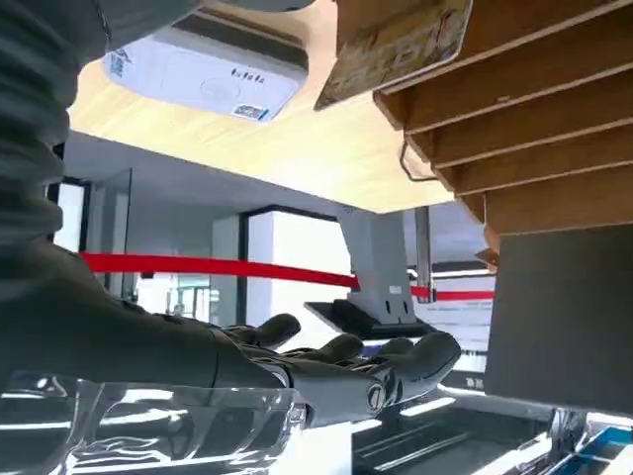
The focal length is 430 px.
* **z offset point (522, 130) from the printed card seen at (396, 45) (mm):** 41
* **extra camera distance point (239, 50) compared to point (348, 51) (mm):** 113
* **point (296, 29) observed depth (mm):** 281
